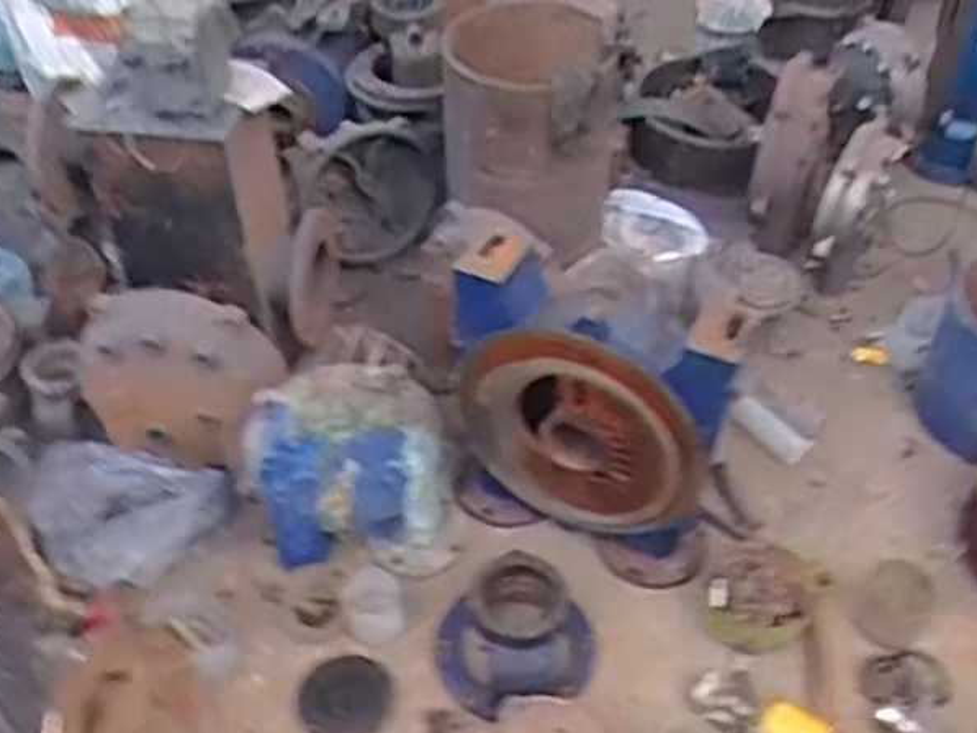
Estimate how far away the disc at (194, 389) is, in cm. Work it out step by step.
Endpoints: (77, 374), (287, 374)
True span ~ 32.8 cm
Apparent span = 287 - 77 = 210 px
Focal length ~ 1080 px
Depth = focal length * true span / apparent span = 1080 * 32.8 / 210 = 168.7 cm
